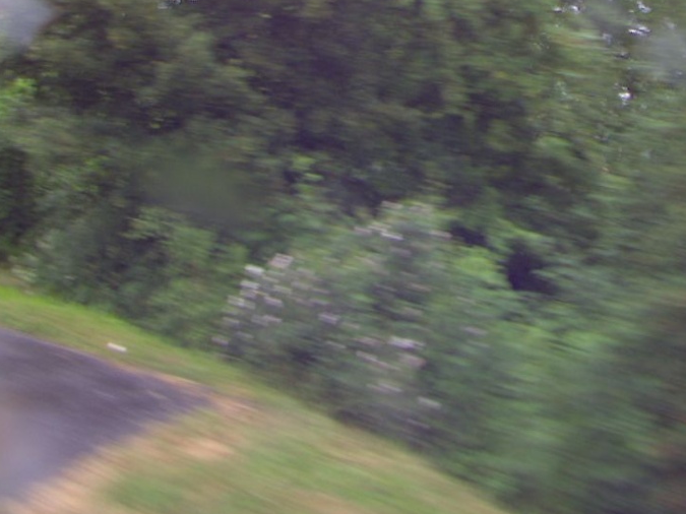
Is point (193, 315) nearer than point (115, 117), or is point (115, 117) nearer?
point (193, 315)

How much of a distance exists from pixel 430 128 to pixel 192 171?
301cm

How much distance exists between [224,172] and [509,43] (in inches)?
133

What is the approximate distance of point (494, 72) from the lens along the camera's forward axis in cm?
1036

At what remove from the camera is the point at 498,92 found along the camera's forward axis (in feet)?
39.2

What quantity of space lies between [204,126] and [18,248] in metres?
4.39

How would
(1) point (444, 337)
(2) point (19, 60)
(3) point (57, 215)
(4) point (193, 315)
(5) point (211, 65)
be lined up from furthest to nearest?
(3) point (57, 215)
(2) point (19, 60)
(5) point (211, 65)
(4) point (193, 315)
(1) point (444, 337)

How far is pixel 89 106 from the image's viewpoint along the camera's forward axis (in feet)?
37.6

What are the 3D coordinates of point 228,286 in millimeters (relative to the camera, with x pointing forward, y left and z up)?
(8673, 982, -242)

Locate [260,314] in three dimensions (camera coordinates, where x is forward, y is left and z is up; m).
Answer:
(7.06, 0.57, -0.38)

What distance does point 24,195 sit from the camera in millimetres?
12810

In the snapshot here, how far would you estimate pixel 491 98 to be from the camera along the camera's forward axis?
38.3 ft

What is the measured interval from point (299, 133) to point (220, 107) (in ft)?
4.70

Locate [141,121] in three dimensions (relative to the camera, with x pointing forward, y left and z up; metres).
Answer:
(10.67, 2.15, 1.40)

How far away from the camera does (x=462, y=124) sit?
12.2 meters

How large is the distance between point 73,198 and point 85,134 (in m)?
4.63

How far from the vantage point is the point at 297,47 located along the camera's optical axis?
34.3ft

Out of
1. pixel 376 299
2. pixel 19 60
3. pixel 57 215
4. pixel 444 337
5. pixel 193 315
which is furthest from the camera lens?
pixel 57 215

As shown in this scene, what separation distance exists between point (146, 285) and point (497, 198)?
3824mm

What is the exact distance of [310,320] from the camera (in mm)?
7081

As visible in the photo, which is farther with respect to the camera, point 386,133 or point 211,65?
point 386,133

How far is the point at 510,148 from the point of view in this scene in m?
13.0

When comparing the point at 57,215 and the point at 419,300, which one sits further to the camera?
the point at 57,215
